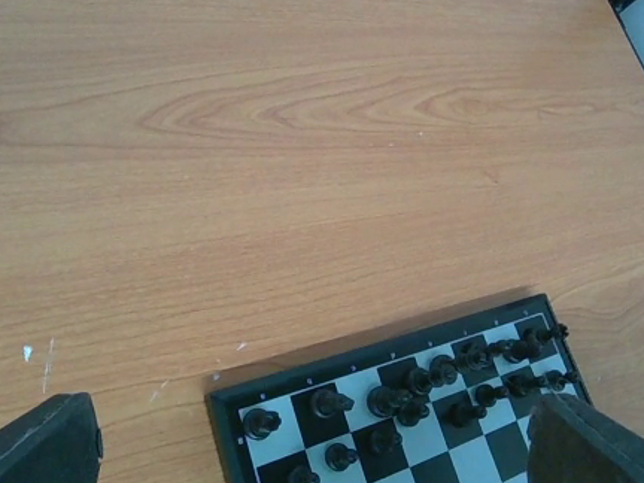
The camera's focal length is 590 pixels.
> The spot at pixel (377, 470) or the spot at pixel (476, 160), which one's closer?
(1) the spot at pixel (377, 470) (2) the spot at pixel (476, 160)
1
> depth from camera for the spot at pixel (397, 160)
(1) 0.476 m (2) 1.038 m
1
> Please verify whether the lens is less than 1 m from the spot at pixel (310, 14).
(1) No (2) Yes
2
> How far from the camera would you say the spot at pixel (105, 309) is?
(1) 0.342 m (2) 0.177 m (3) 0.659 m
1
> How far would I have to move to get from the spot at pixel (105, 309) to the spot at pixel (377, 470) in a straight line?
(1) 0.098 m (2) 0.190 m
2
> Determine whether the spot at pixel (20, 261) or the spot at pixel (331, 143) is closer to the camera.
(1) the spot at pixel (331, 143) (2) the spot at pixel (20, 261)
2
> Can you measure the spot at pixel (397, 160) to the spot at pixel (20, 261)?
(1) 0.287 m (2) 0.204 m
1
